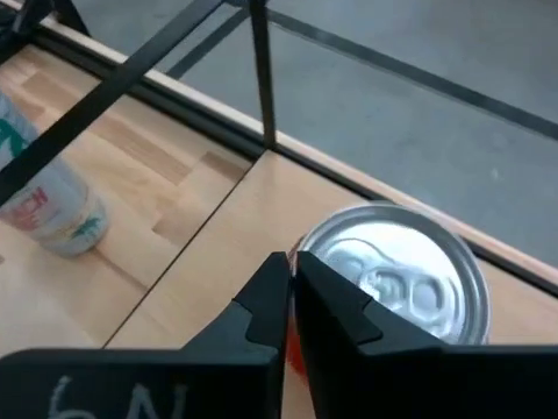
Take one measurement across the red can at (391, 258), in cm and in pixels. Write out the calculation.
Actual size ≈ 6.1 cm
Opposite edges: (317, 225), (488, 303)
Size in the image = √((488 − 317)² + (303 − 225)²) = 188 px
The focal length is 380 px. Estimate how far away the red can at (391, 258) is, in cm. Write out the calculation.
Distance from the camera = focal length × actual size / size in the image = 380 × 6.1 / 188 = 12.3 cm
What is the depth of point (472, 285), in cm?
12.2
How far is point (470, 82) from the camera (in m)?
1.447
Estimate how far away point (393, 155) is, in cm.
131.1
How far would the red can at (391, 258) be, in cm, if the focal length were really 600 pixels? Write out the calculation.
Distance from the camera = focal length × actual size / size in the image = 600 × 6.1 / 188 = 19.5 cm
